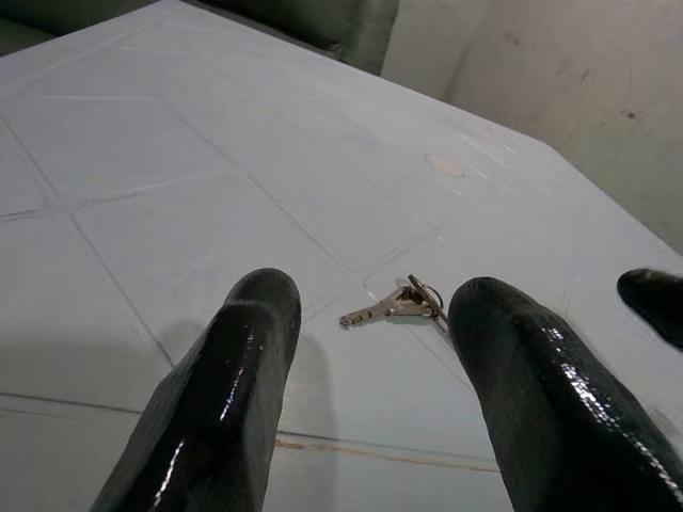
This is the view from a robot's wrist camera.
[INFO] the keys @ [397, 306] depth: 9.0 inches
[INFO] range to the spot at pixel [151, 232]: 8.3 inches
[INFO] the spot at pixel [97, 168] ↔ the keys @ [397, 306] distance: 7.2 inches
[INFO] relative depth the spot at pixel [567, 283] wrt the spot at pixel [351, 355]: 6.3 inches
[INFO] depth reading for the spot at pixel [299, 490]: 5.4 inches
[INFO] est. distance the spot at pixel [151, 232] to the spot at pixel [14, 98]: 5.8 inches
